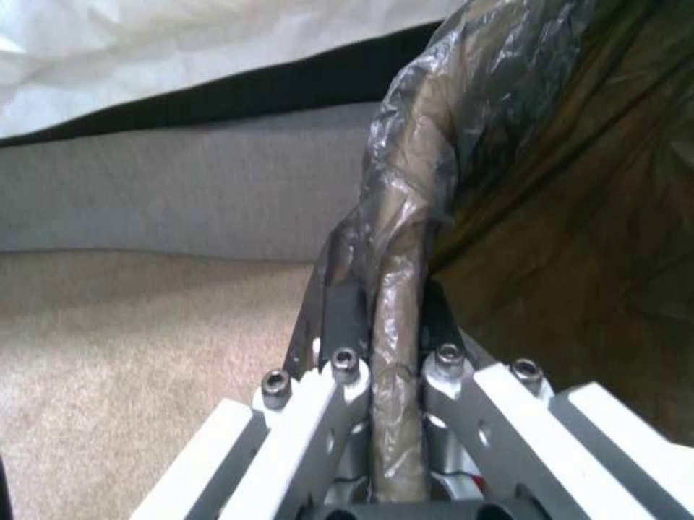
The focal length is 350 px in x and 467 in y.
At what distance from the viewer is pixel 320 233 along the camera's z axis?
17.20 inches

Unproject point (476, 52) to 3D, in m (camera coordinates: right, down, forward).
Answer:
(0.044, -0.053, 0.119)

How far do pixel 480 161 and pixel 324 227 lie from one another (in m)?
0.310

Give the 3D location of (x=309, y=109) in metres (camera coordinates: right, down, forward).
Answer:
(-0.037, -0.115, 0.354)

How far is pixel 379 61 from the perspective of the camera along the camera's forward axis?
31.7cm

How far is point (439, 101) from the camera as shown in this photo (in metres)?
0.120

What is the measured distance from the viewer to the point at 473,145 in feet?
0.415

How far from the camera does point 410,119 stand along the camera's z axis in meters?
0.120

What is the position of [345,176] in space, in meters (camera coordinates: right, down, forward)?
(-0.001, -0.069, 0.381)

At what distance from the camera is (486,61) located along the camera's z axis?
12.0 cm

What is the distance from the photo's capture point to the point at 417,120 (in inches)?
4.69

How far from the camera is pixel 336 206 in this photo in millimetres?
409

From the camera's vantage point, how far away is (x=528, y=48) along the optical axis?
121 millimetres
